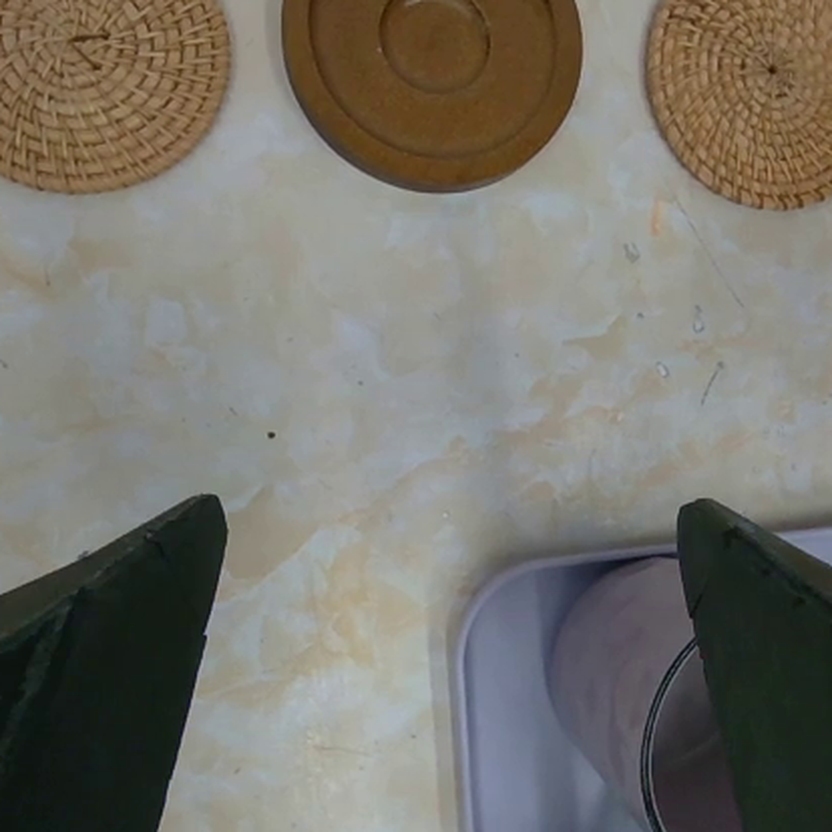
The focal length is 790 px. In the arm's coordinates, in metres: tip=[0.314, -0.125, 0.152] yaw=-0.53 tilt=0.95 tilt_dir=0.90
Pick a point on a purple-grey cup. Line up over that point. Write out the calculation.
Purple-grey cup: at (648, 710)
Spot straight below the gripper: (381, 499)
Offset right in the image ≈ 0.064 m
Offset up in the image ≈ -0.055 m
Image right, in the arm's axes = (cos(yaw), sin(yaw)) = (cos(-0.53), sin(-0.53)) = (0.863, -0.506)
Image up, in the arm's axes = (-sin(yaw), cos(yaw)) = (0.506, 0.863)
Move = offset right × image right + offset up × image up = 0.064 × (0.863, -0.506) + (-0.055) × (0.506, 0.863) = (0.027, -0.080) m
Goal = tip + move = (0.314, -0.125) + (0.027, -0.080) = (0.341, -0.205) m
Length of the move = √(0.027² + (-0.080)²) = 0.084 m
Lined up to begin with (within 0.02 m)? 0.084 ≥ 0.02, so no
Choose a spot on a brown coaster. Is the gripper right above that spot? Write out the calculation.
Brown coaster: at (433, 55)
Spot straight below the gripper: (381, 499)
Offset right in the image ≈ 0.016 m
Offset up in the image ≈ 0.159 m
Image right, in the arm's axes = (cos(yaw), sin(yaw)) = (cos(-0.53), sin(-0.53)) = (0.863, -0.506)
Image up, in the arm's axes = (-sin(yaw), cos(yaw)) = (0.506, 0.863)
Move = offset right × image right + offset up × image up = 0.016 × (0.863, -0.506) + 0.159 × (0.506, 0.863) = (0.094, 0.129) m
Goal = tip + move = (0.314, -0.125) + (0.094, 0.129) = (0.408, 0.004) m
Length of the move = √(0.094² + 0.129²) = 0.160 m
Lined up (within 0.02 m)? 0.160 ≥ 0.02, so no
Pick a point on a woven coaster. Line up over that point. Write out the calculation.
Woven coaster: at (69, 55)
Spot straight below the gripper: (381, 499)
Offset right in the image ≈ -0.107 m
Offset up in the image ≈ 0.146 m
Image right, in the arm's axes = (cos(yaw), sin(yaw)) = (cos(-0.53), sin(-0.53)) = (0.863, -0.506)
Image up, in the arm's axes = (-sin(yaw), cos(yaw)) = (0.506, 0.863)
Move = offset right × image right + offset up × image up = -0.107 × (0.863, -0.506) + 0.146 × (0.506, 0.863) = (-0.018, 0.180) m
Goal = tip + move = (0.314, -0.125) + (-0.018, 0.180) = (0.296, 0.055) m
Length of the move = √((-0.018)² + 0.180²) = 0.181 m
Lined up to begin with (within 0.02 m)? 0.181 ≥ 0.02, so no
